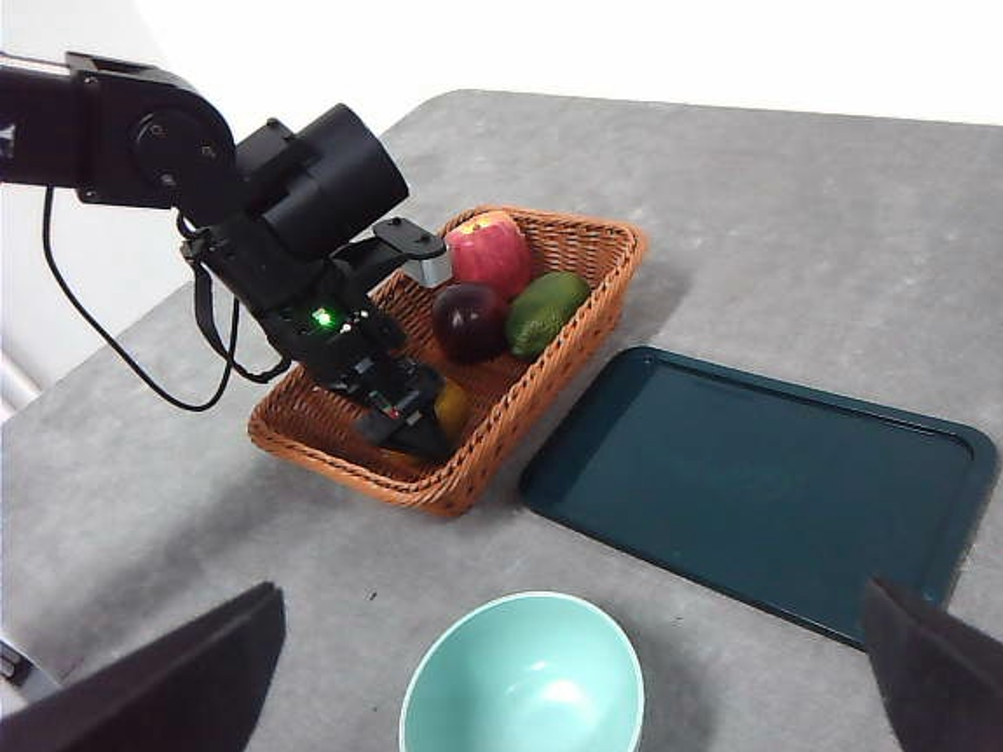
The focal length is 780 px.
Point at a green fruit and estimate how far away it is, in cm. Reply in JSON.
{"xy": [552, 297], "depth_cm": 58.6}
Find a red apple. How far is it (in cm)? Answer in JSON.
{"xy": [491, 253], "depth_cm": 62.3}
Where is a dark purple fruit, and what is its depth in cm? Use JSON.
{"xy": [471, 313], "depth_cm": 59.0}
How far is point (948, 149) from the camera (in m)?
0.706
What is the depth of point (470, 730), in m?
0.415
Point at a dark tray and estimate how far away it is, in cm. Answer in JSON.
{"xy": [777, 492], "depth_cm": 48.7}
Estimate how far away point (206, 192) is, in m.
0.398
